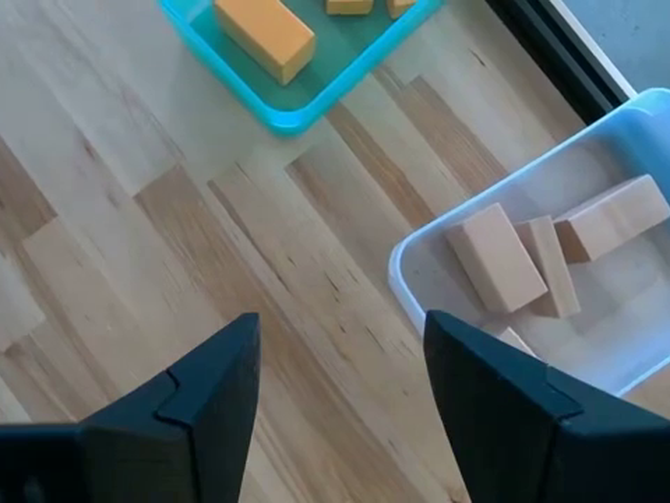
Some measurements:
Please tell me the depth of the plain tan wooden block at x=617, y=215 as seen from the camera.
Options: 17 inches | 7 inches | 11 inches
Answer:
11 inches
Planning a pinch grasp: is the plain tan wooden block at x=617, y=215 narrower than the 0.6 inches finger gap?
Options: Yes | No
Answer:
No
